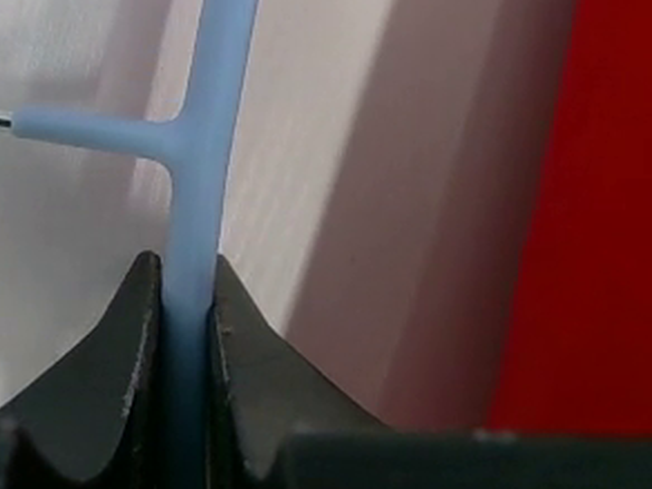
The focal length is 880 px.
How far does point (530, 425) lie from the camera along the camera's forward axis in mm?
172

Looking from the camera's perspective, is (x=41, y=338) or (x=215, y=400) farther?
(x=41, y=338)

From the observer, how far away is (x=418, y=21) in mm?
167

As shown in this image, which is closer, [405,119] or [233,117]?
[233,117]

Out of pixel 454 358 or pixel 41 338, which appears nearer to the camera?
pixel 41 338

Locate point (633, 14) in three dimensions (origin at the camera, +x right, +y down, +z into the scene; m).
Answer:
(0.054, -0.041, 0.161)

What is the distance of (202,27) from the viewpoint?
136 millimetres

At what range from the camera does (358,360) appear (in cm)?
18.1

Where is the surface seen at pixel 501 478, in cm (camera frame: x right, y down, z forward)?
(0.7, 0.9, 3.6)

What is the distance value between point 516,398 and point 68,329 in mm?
85

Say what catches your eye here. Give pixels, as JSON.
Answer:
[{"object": "thin pale blue plastic hanger", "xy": [193, 132]}]

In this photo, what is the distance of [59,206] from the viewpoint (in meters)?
0.139

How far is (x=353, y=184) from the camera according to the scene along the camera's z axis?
0.555 feet

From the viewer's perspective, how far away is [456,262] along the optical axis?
187mm

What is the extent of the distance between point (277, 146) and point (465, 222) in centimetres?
4.8

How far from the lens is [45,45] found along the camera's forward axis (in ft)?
0.429

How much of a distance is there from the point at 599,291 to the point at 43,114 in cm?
10.0

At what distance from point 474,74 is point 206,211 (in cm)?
7.0
